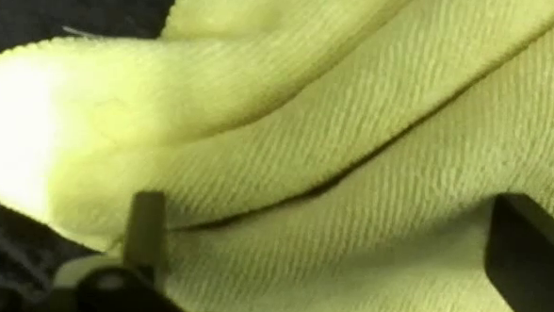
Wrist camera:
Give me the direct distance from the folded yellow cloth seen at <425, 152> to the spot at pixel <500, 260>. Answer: Approx. 3.1 cm
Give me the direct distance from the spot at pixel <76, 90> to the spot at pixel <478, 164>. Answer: Approx. 9.3 cm
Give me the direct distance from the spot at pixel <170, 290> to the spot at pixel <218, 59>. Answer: Approx. 5.6 cm
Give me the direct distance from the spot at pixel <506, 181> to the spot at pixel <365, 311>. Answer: Approx. 4.4 cm
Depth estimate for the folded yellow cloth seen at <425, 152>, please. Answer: Approx. 15.7 cm
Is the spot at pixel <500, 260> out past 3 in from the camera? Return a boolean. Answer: True
